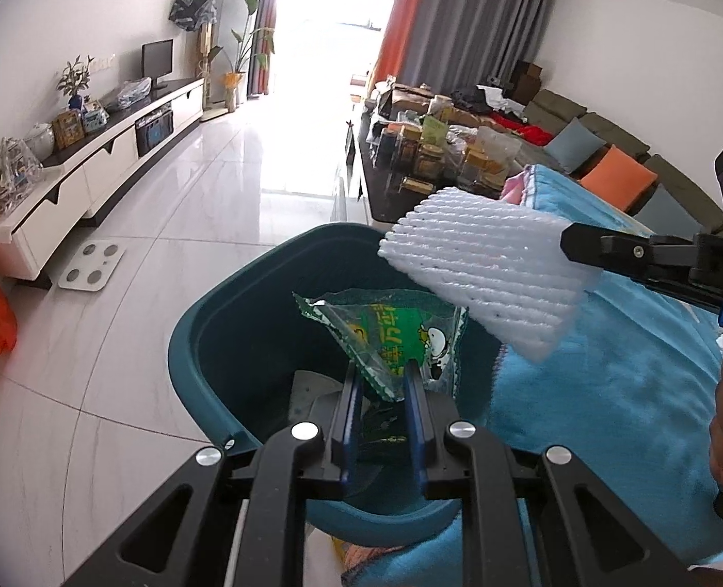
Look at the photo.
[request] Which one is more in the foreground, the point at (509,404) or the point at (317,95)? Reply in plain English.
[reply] Closer: the point at (509,404)
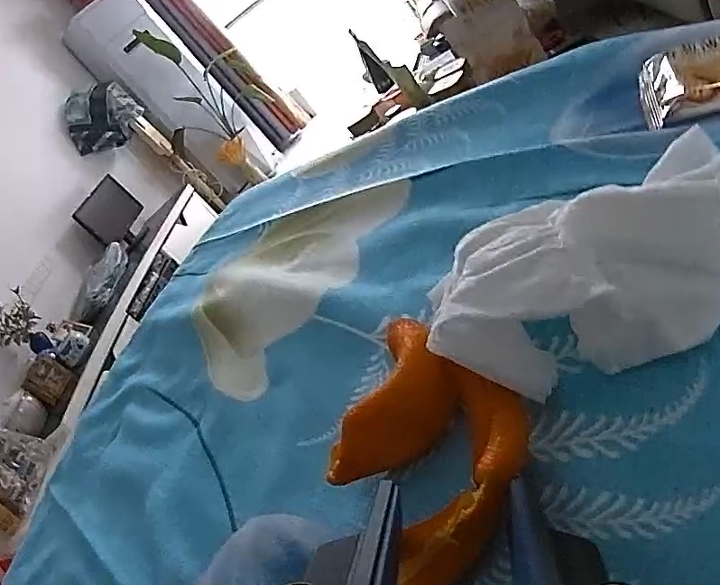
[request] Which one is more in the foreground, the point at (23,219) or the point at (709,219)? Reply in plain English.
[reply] Closer: the point at (709,219)
